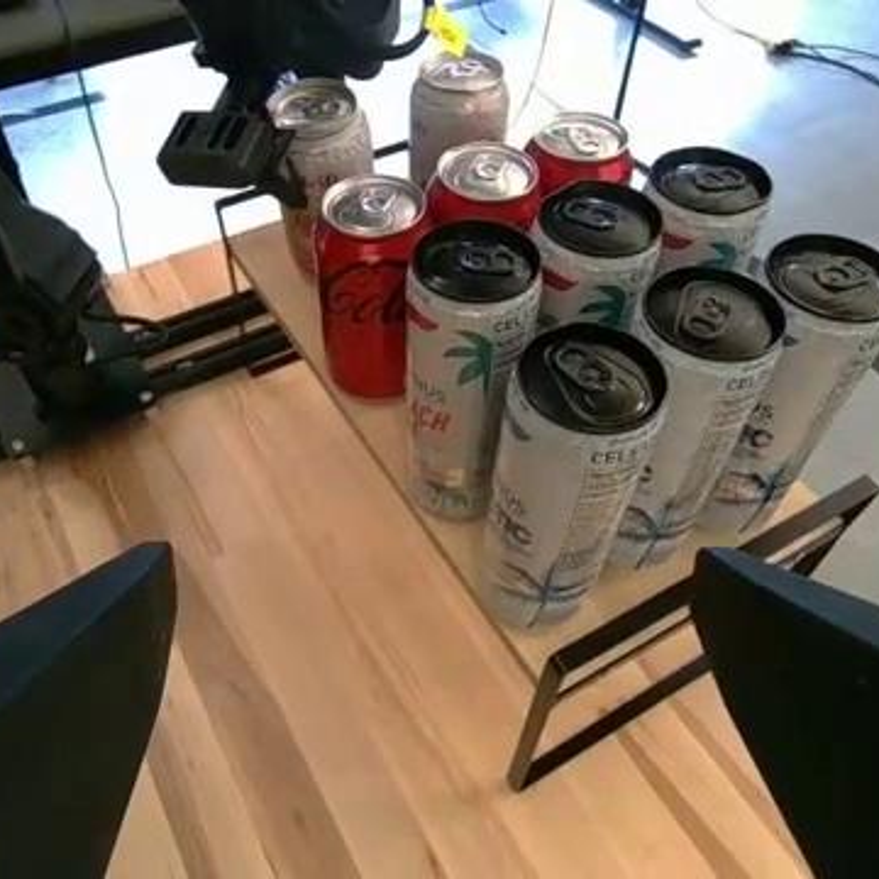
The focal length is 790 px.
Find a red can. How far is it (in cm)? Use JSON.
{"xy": [372, 228], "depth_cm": 40.0}
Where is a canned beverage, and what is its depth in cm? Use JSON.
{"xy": [474, 279], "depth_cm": 32.3}
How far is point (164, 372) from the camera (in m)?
0.696
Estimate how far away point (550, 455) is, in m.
0.286
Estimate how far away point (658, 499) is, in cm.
35.6
